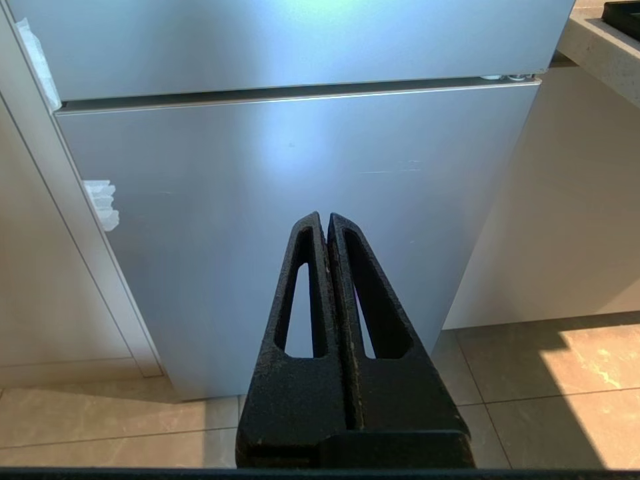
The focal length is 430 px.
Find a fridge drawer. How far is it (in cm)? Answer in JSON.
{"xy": [129, 47], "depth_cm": 47.8}
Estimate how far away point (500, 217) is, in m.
0.801
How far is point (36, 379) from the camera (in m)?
1.114
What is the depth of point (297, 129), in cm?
56.4
